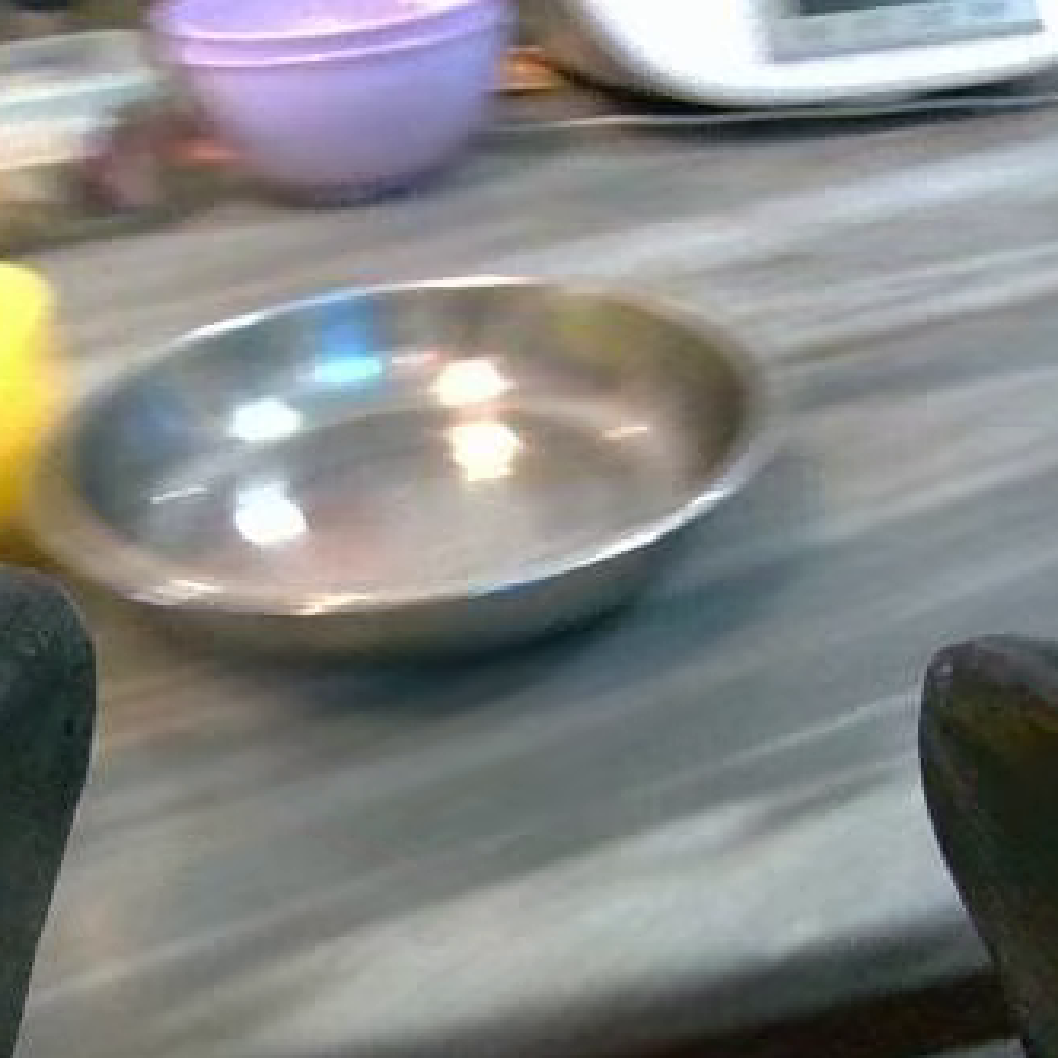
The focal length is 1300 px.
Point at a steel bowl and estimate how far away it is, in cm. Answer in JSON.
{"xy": [403, 454], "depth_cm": 31.7}
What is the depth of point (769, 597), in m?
0.263
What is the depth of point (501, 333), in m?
0.336
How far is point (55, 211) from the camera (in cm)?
52.3
